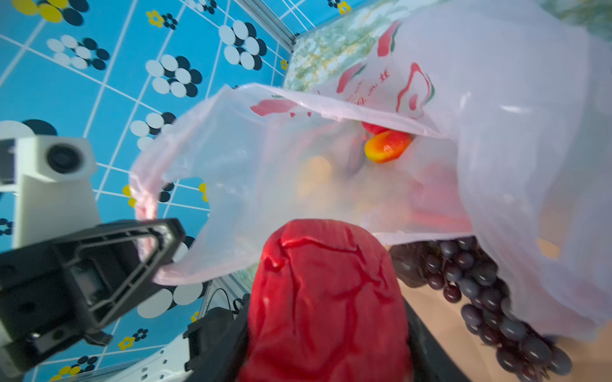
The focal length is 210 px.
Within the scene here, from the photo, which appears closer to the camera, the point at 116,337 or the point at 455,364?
the point at 455,364

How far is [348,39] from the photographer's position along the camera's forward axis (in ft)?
1.716

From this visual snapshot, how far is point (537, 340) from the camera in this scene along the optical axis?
0.578 ft

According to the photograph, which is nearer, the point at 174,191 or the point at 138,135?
the point at 138,135

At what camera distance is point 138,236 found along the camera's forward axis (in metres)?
0.149

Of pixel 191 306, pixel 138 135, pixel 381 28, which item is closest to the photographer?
pixel 381 28

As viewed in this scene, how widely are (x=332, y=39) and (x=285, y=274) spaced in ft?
2.067

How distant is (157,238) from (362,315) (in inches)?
5.95

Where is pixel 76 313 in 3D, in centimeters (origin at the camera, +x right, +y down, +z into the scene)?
(-17.3, 8.4, 15.0)

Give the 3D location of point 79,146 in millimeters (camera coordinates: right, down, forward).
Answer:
(-198, -30, 174)

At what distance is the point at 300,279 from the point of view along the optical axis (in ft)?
0.235

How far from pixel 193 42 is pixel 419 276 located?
2.360 feet

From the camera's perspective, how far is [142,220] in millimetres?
154

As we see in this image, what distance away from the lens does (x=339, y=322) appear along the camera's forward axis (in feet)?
0.218

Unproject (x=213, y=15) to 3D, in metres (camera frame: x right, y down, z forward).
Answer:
(-0.303, -0.441, 0.588)

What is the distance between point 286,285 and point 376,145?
245 mm

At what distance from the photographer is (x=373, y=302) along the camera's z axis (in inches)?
2.81

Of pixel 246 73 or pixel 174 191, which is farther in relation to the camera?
pixel 246 73

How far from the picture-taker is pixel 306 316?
6.6 centimetres

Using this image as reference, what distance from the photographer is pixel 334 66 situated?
53.6 cm

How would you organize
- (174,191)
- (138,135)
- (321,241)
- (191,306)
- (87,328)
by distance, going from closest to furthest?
(321,241) < (87,328) < (138,135) < (174,191) < (191,306)

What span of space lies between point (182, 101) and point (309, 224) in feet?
2.125

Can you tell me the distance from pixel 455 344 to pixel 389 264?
0.840 ft
